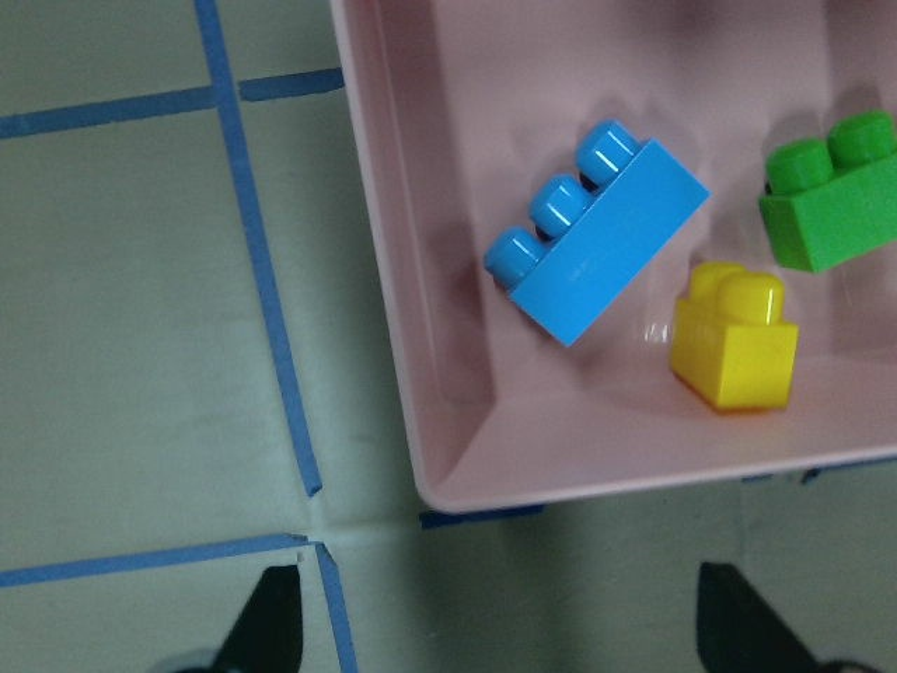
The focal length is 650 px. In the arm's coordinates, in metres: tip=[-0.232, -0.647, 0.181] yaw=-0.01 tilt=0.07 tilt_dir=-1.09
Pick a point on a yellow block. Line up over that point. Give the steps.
Yellow block: pixel (733, 351)
Where the gripper would land: (465, 385)
Gap right in the image ≈ 0.113 m
Gap up in the image ≈ 0.028 m
Image right, in the arm's axes = (cos(yaw), sin(yaw)) = (cos(-0.01), sin(-0.01)) = (1.000, -0.010)
Image up, in the arm's axes = (-sin(yaw), cos(yaw)) = (0.010, 1.000)
Move = gap right × image right + gap up × image up = 0.113 × (1.000, -0.010) + 0.028 × (0.010, 1.000) = (0.113, 0.027) m
Target = tip + move = (-0.232, -0.647) + (0.113, 0.027) = (-0.119, -0.620) m
Length of the move = √(0.113² + 0.027²) = 0.116 m
Lined up already (within 0.02 m)? 0.116 ≥ 0.02, so no
